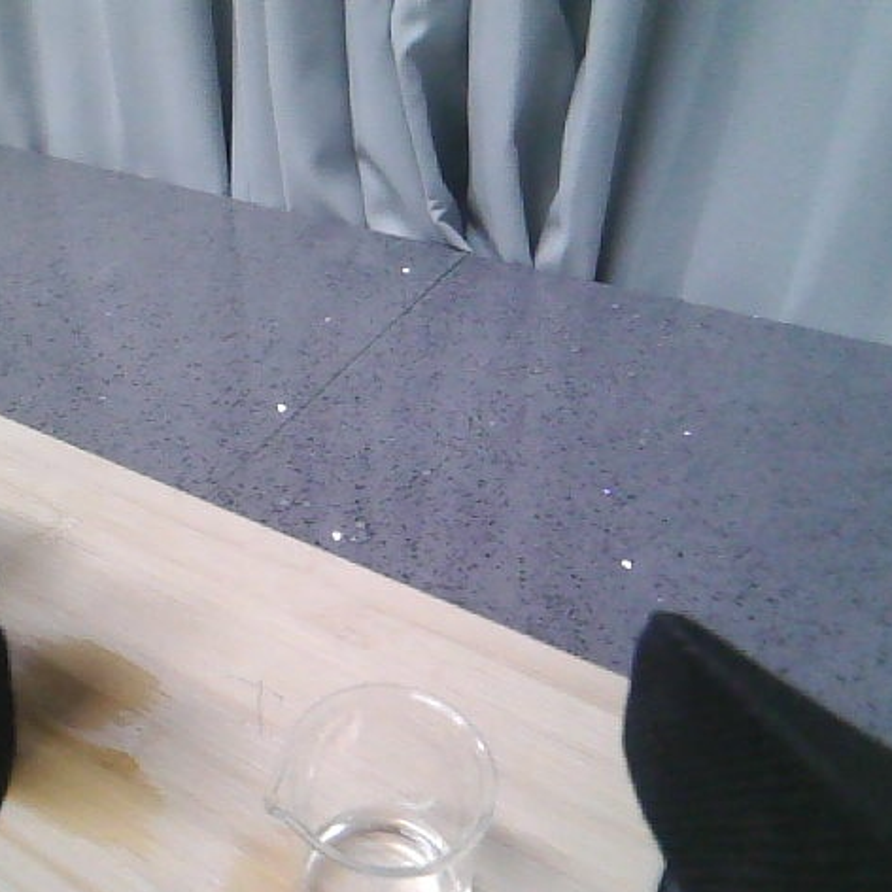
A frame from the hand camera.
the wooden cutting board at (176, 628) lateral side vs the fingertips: left
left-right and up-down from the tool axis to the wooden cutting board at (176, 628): 5cm left, 11cm down
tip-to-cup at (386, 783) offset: 1cm right, 10cm down, 9cm forward
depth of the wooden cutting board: 33cm
